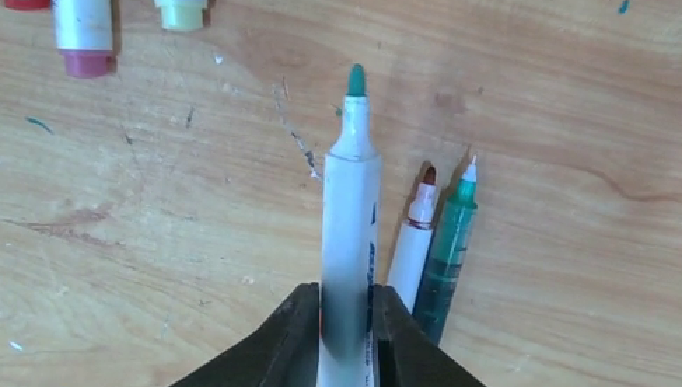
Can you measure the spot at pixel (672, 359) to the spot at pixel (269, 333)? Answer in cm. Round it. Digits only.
14
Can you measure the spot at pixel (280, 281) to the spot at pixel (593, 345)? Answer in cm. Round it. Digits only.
10
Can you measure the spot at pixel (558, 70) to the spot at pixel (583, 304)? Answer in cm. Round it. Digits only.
7
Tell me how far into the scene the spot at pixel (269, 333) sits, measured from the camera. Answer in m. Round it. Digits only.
0.11
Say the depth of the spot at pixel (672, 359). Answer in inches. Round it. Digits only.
7
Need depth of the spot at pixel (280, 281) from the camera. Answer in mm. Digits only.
179
